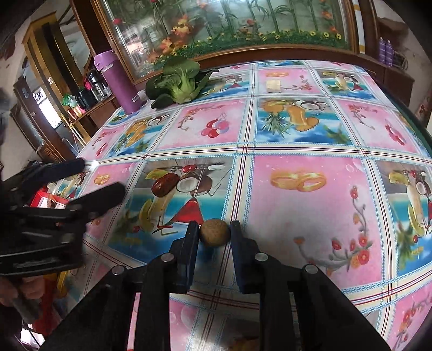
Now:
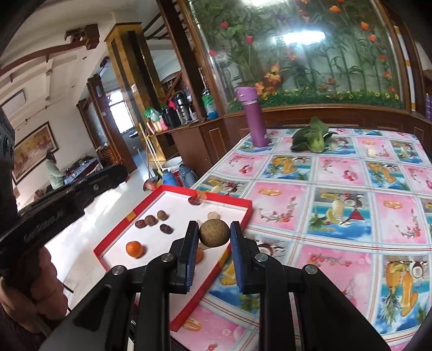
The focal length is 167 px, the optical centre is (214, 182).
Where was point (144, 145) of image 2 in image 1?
[72, 133]
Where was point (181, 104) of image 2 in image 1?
[95, 82]
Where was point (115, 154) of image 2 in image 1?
[53, 151]
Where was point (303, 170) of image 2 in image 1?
[149, 135]
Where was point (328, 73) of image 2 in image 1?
[248, 16]
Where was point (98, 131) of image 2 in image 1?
[33, 132]
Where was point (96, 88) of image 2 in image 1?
[22, 91]
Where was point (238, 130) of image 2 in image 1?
hidden
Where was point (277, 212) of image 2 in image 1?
hidden
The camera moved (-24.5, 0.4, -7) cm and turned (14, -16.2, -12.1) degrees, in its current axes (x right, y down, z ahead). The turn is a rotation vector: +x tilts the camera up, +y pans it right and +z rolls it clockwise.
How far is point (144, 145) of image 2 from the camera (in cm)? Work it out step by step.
Match in image 1: (72, 133)
Lens distortion: too large to triangulate
Depth ~ 218.2 cm
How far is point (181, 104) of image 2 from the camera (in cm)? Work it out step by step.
Match in image 1: (95, 82)
Lens distortion: too large to triangulate
Depth ~ 174.0 cm
